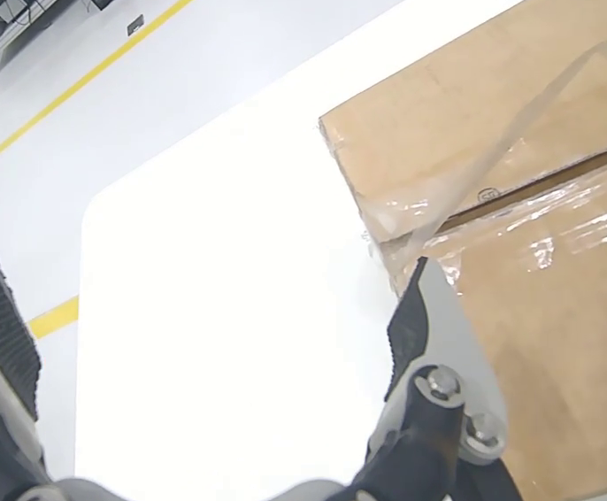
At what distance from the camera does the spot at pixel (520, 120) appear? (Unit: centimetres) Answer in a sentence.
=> The depth is 25.2 cm.
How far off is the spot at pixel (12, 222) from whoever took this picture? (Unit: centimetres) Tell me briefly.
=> Around 184.2 cm.
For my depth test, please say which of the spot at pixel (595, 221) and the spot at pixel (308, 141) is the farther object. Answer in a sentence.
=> It's the spot at pixel (308, 141).
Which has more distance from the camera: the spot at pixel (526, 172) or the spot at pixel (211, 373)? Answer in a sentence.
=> That would be the spot at pixel (211, 373).
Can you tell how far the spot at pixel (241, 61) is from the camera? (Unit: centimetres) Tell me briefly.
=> Approximately 164.2 cm.
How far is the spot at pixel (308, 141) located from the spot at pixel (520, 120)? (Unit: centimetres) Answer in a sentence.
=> It's about 29.3 cm.
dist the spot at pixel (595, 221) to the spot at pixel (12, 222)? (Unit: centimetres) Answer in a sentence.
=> That's roughly 225.7 cm.
